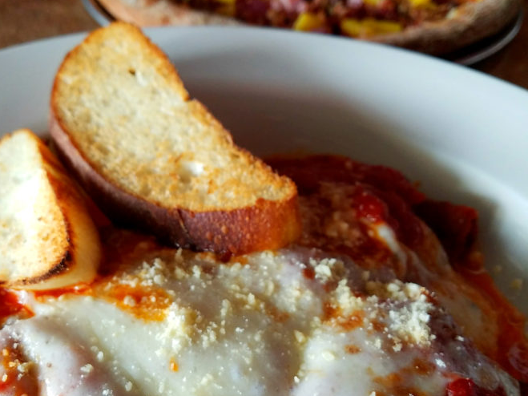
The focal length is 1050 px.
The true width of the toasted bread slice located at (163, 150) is 0.062 meters.
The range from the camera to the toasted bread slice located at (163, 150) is 0.456 meters.
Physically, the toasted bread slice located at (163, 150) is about 0.123 meters in length.
